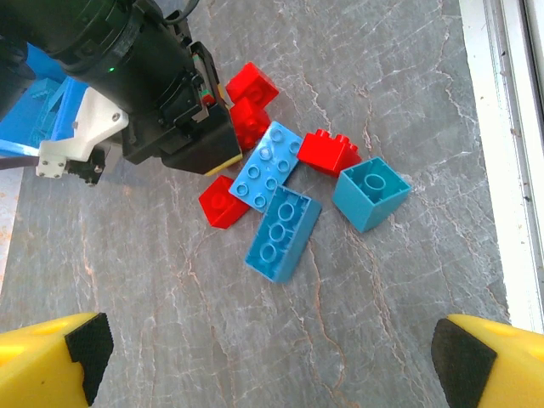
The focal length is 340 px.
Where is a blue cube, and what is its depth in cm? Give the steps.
Location: (369, 191)
Edges: (343, 212), (392, 170)
Apparent size = √((392 − 343)² + (212 − 170)²) = 65 px
Physical size ≈ 4.1 cm
Distance = focal length × physical size / apparent size = 340 × 4.1 / 65 = 21.4 cm
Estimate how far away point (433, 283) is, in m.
0.195
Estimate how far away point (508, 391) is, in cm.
6.5
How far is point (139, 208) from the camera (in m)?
0.377
